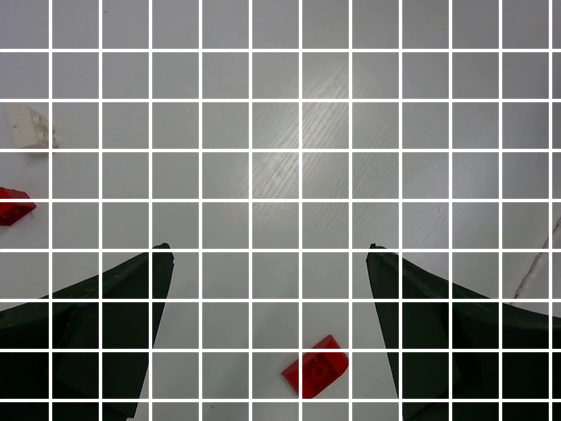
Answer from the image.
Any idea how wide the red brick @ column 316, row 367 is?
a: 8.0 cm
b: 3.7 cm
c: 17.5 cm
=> b
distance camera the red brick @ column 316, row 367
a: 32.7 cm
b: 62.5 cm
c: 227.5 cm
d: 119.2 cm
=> a
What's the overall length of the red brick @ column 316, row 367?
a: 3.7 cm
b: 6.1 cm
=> b
